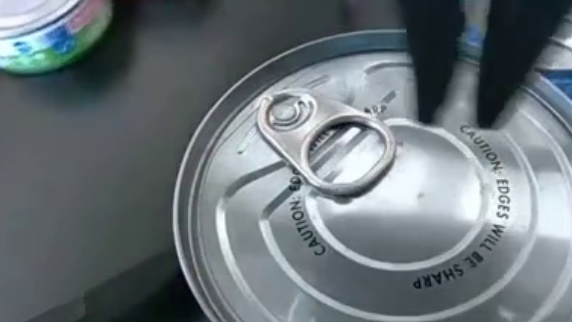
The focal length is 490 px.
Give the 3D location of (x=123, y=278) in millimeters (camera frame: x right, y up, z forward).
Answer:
(-26, -19, 85)

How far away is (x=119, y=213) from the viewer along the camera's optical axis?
26.2cm

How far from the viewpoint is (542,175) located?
0.085 m

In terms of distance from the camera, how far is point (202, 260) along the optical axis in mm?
87

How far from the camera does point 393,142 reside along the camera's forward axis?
8.7 cm

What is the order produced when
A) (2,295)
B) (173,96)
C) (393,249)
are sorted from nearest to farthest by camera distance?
(393,249) → (2,295) → (173,96)

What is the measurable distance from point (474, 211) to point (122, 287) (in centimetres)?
5.9

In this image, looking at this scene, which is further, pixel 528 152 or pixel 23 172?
pixel 23 172

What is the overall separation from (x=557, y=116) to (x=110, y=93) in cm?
27.3

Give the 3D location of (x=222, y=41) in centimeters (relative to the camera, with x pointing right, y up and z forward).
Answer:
(-3.9, 7.5, 32.0)

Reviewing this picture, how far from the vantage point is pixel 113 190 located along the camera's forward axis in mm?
271

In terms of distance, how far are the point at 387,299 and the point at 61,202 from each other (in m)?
0.236

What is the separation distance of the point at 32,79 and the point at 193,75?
104mm

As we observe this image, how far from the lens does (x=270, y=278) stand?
8.3 centimetres

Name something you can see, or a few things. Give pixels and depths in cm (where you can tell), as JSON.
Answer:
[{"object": "silver-topped can", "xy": [401, 225], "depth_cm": 8.2}, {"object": "pull ring", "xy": [339, 151]}]

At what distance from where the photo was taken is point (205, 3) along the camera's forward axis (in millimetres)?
344

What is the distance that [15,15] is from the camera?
31.9 cm

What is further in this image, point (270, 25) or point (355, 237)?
point (270, 25)
